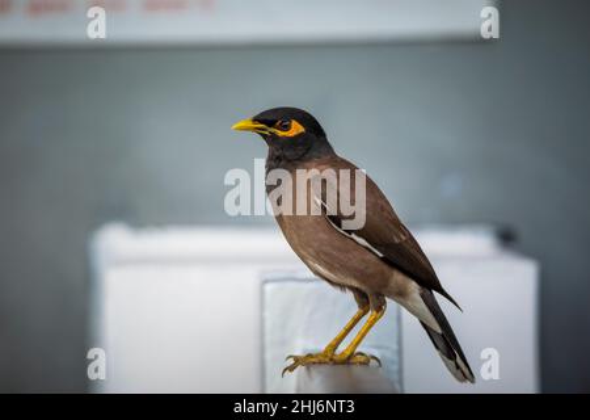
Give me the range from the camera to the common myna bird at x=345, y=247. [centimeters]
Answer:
75.9
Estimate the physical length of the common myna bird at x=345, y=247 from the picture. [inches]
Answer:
8.9
